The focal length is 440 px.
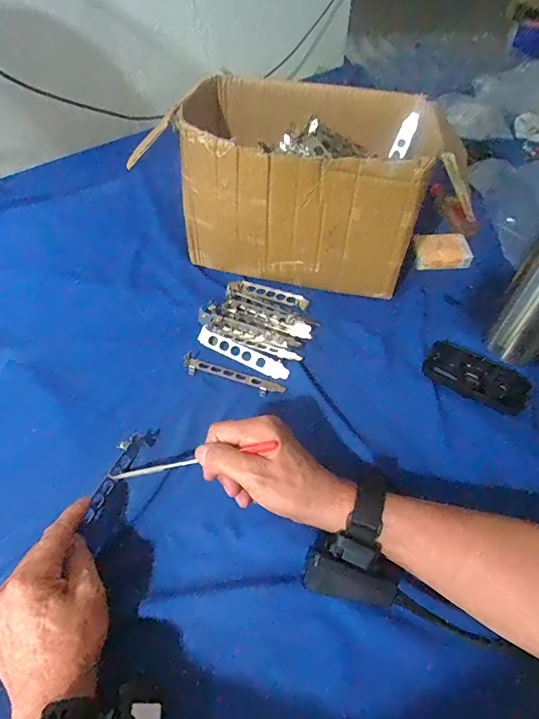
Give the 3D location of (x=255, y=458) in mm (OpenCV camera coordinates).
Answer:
(-11, 80, 351)

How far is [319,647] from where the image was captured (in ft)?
1.14

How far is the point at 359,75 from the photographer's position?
123.6 cm

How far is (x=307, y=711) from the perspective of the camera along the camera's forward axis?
1.081 feet

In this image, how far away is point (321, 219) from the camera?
51.6 cm

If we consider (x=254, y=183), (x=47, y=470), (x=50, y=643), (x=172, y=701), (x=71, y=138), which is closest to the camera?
(x=50, y=643)

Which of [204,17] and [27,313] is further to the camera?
[204,17]

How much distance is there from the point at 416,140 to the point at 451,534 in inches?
19.09

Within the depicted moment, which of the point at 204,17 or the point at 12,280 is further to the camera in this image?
the point at 204,17

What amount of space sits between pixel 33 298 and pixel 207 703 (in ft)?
1.63

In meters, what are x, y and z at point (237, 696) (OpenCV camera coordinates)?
(-0.025, 0.256, 0.331)

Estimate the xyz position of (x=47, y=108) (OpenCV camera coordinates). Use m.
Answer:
(-0.494, -0.557, 0.969)

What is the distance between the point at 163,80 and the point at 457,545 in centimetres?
124.8

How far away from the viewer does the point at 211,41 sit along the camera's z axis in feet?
3.76

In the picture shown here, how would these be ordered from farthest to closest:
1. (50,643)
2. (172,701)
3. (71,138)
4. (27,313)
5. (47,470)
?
1. (71,138)
2. (27,313)
3. (47,470)
4. (172,701)
5. (50,643)

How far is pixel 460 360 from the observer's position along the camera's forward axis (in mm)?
509

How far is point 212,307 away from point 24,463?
27.5 cm

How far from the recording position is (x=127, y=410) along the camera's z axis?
0.48 meters

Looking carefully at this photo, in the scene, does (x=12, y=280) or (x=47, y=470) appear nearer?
(x=47, y=470)

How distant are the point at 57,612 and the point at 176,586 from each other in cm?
9.9

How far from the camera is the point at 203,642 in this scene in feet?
1.14

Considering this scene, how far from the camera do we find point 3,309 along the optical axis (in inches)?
22.32

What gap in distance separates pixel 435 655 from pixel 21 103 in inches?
47.13
